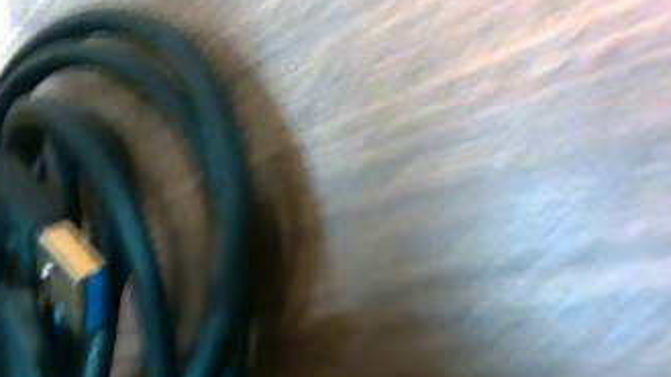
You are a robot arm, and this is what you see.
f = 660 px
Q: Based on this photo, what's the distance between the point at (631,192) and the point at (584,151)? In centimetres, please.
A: 0.6 cm
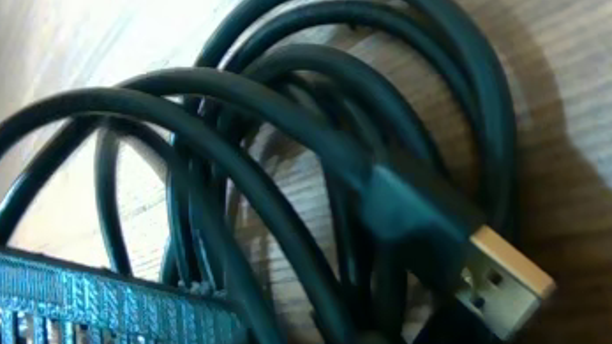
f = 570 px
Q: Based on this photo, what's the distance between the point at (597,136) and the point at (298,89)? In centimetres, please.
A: 6.3 cm
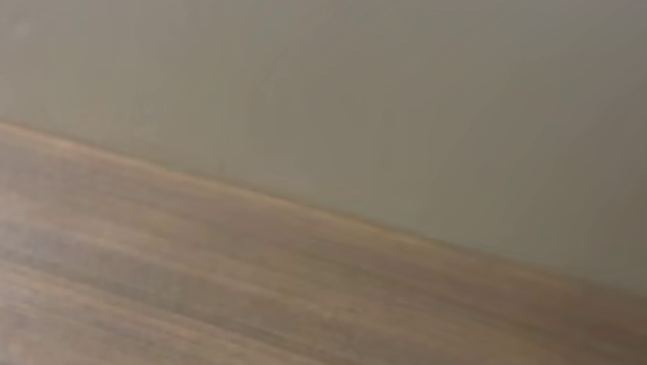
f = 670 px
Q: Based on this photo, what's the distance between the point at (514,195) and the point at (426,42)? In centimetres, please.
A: 15.8 cm
